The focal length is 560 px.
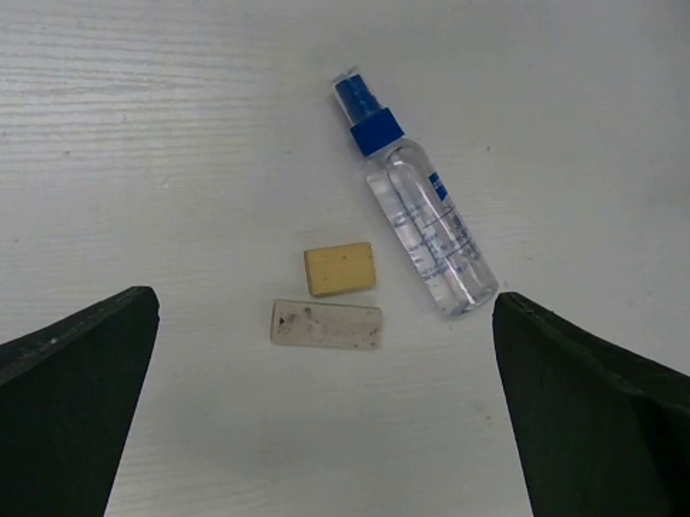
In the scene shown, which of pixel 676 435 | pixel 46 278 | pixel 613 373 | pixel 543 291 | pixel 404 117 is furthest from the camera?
pixel 543 291

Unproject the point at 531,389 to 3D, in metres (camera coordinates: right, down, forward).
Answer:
(0.040, 0.028, 0.121)

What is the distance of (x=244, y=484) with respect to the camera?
10.79 inches

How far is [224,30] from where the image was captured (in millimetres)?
267

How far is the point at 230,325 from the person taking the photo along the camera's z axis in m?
0.271

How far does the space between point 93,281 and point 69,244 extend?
0.020m

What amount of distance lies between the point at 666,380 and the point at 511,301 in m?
0.051

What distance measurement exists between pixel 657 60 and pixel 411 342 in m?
0.226

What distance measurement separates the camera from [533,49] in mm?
308

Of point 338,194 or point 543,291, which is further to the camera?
point 543,291

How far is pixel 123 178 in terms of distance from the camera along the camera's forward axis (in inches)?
10.14

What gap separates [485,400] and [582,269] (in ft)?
0.305

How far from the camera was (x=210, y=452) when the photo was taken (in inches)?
10.62

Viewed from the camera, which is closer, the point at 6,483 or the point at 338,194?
the point at 6,483

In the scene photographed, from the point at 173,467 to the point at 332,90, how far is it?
0.200 metres

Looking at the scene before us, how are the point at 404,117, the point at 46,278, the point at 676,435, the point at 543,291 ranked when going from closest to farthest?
the point at 676,435 → the point at 46,278 → the point at 404,117 → the point at 543,291

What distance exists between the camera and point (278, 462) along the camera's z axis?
10.94 inches

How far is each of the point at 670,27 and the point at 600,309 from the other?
17.7 cm

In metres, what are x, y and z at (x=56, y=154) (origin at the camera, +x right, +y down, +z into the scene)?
(-0.132, -0.047, 0.250)

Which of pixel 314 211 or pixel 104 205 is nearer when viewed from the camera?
pixel 104 205

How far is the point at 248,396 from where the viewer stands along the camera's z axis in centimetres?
27.4

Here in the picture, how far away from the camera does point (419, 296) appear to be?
29.4 cm

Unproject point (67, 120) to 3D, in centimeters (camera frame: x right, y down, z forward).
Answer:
(-12.7, -6.3, 25.1)
